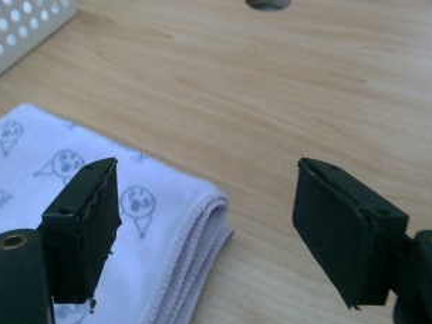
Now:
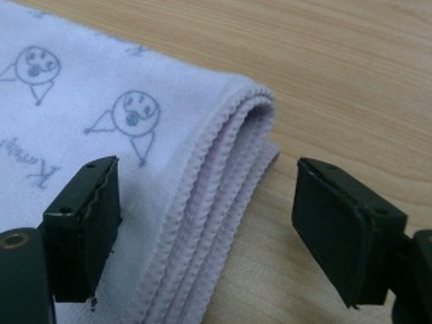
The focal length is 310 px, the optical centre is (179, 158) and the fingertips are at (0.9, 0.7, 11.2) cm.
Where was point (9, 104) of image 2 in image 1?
[48, 192]
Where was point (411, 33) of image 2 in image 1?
[329, 140]
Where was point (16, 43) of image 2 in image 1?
[53, 146]
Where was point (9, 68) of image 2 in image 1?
[47, 165]
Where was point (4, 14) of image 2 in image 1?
[45, 124]
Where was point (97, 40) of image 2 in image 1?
[112, 148]
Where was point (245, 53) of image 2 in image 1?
[214, 151]
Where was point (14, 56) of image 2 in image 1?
[52, 156]
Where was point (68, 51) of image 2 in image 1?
[91, 155]
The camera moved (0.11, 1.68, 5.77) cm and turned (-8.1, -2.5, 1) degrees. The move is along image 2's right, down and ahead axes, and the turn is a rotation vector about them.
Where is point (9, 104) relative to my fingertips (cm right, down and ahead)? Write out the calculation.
Same point in image 1: (48, 192)
Lens distortion: small
Corrected for the turn = (48, 192) rotated by (8.1, 2.5, -1) degrees = (65, 150)
Shift in x = 65 − 9 = 56 px
Pixels from centre = 65 − 179 = -114 px
Depth = (focal length × move right − pixels from centre × move ahead) ÷ shift = (310 × 0.11 − (-114) × 5.77) ÷ 56 = (34.1 − (-657.78)) ÷ 56 = 691.88 ÷ 56 = 12.4 cm
Right of the camera = (x − centre x) × depth ÷ focal length = (9 − 179) × 12.4 ÷ 310 = -6.8 cm
Down from the camera = (y − centre y) × depth ÷ focal length = (104 − 158) × 12.4 ÷ 310 = -2.2 cm
From the fingertips = (right, down, depth) − fingertips = (-6.8, -2.2, 12.4) − (0.9, 0.7, 11.2) = (-7.7, -2.9, 1.2) cm
Between the fingers? no
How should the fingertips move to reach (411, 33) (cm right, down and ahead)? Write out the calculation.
Same point in image 1: (329, 140)
Lens distortion: small
Corrected for the turn = (329, 140) rotated by (8.1, 2.5, -1) degrees = (348, 92)
Shift in x = 348 − 411 = -63 px
Pixels from centre = 348 − 179 = 169 px
Depth = (focal length × move right − pixels from centre × move ahead) ÷ shift = (310 × 0.11 − 169 × 5.77) ÷ (-63) = (34.1 − 975.13) ÷ (-63) = -941.03 ÷ (-63) = 14.9 cm
Right of the camera ≈ 11.3 cm
Down from the camera ≈ -6.1 cm
From the fingertips = (right, down, depth) − fingertips = (11.3, -6.1, 14.9) − (0.9, 0.7, 11.2) = (10.4, -6.8, 3.7) cm
Between the fingers? no
